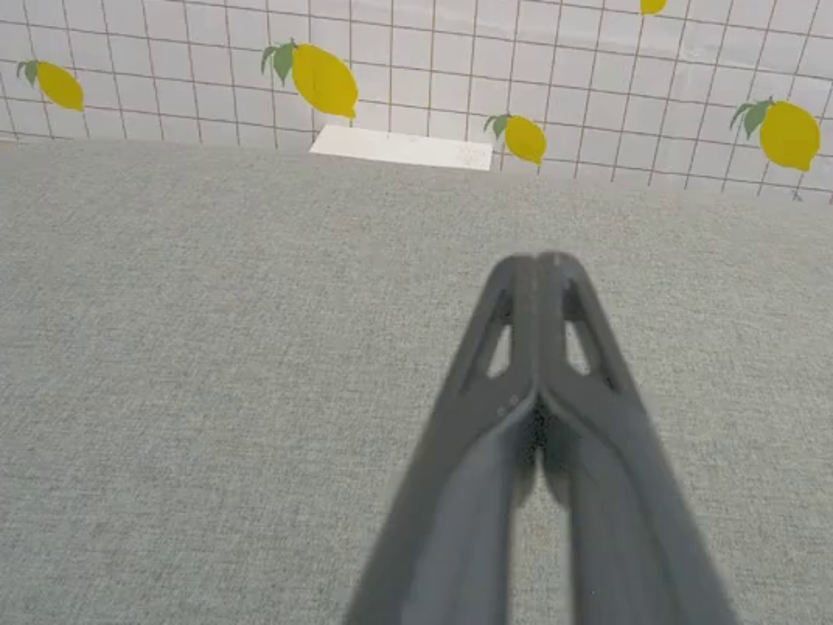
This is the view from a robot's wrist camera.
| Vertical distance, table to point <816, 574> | 0.0 cm |
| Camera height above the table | 21.0 cm |
